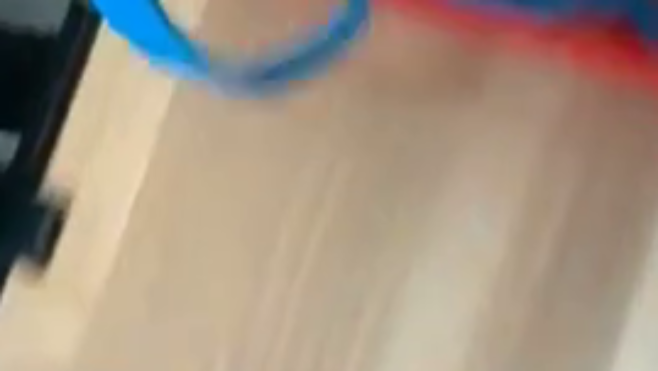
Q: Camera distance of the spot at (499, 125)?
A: 19.8 cm.
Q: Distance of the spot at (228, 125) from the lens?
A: 23.7 cm.
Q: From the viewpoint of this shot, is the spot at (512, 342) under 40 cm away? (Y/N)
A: Y.
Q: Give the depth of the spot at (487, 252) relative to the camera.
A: 19.5 cm.
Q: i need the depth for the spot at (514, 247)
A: 19.3 cm.
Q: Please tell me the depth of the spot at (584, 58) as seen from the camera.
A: 19.1 cm.
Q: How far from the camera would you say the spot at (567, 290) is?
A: 18.6 cm.
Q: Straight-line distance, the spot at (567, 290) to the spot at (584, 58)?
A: 5.2 cm.
